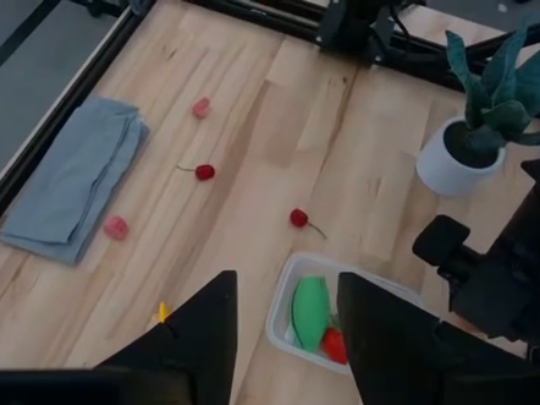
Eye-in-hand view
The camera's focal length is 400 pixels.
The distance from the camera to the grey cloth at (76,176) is 55.6 centimetres.
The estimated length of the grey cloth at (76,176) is 24.9 centimetres.
